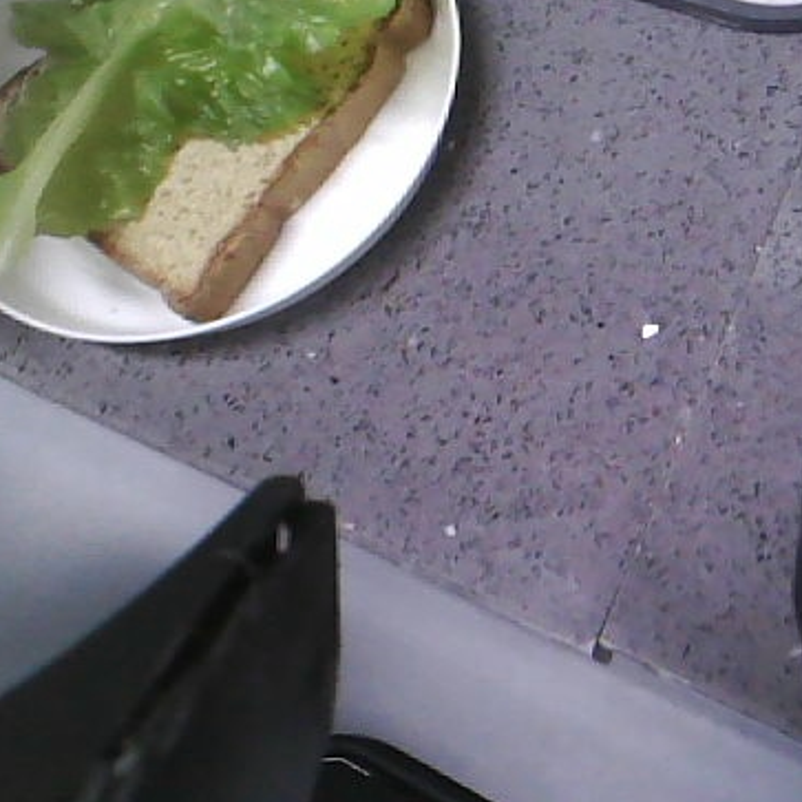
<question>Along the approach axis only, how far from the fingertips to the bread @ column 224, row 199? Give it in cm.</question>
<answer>21.8</answer>
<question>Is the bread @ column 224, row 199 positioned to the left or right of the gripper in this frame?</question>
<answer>left</answer>
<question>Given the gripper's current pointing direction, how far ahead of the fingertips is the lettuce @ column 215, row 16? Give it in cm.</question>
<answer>23.0</answer>
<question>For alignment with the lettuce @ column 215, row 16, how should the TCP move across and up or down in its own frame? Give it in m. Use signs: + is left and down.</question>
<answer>(0.101, -0.022)</answer>
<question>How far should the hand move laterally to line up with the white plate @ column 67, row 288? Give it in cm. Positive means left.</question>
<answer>15.5</answer>
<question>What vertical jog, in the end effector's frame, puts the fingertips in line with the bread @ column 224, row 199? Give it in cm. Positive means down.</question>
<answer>3.1</answer>
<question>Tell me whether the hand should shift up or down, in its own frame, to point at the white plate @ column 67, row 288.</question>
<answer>down</answer>
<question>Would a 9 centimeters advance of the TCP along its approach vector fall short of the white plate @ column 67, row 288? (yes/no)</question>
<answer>yes</answer>
